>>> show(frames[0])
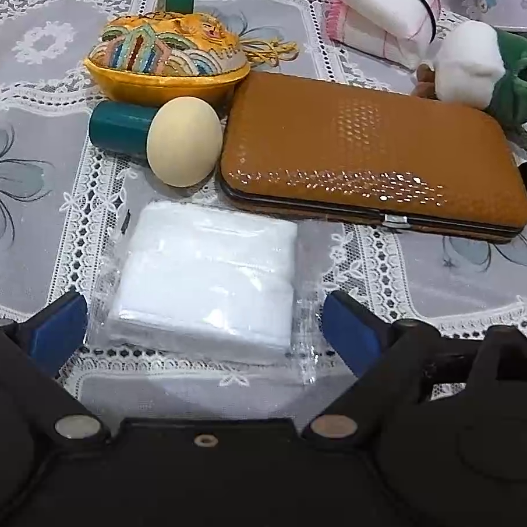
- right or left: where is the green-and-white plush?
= right
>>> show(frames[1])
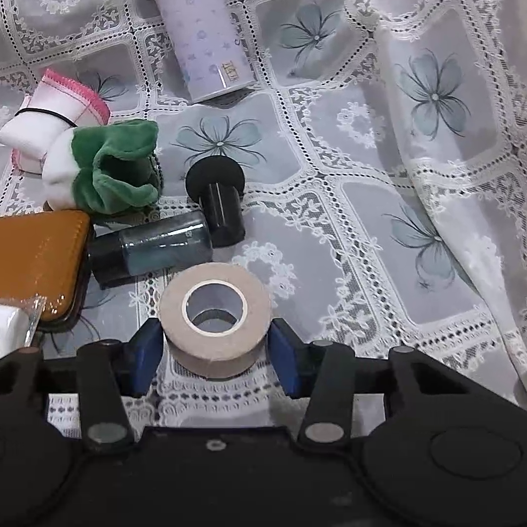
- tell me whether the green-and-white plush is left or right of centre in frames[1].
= left
